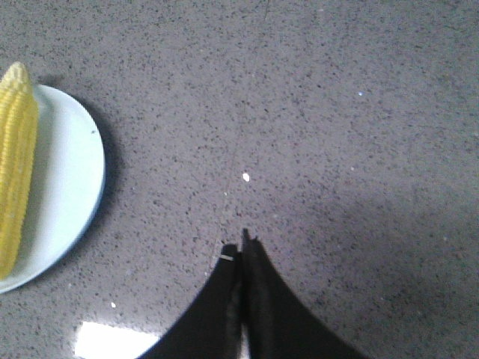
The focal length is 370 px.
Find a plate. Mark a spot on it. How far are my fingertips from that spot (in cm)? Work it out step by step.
Where the fingertips would meet: pixel (246, 271), depth ≈ 11.7 cm
Plate: pixel (69, 164), depth ≈ 31.6 cm
Forward = object depth − fingertip depth = 31.6 − 11.7 = 19.9 cm
Right of the fingertips ≈ -14.6 cm
Down from the fingertips ≈ -3.7 cm
Total distance = √(forward² + right² + down²) = √(19.9² + (-14.6)² + (-3.7)²) = 25.0 cm
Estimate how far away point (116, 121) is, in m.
0.332
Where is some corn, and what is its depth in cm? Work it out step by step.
Location: (19, 108)
Opposite edges: (19, 62), (19, 246)
Span in the image = 246 − 62 = 184 px
Real span ≈ 15.5 cm
Distance = focal length × real span ÷ span in the image = 370 × 15.5 ÷ 184 = 31.2 cm
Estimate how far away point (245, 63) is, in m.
0.336
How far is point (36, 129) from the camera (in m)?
0.313
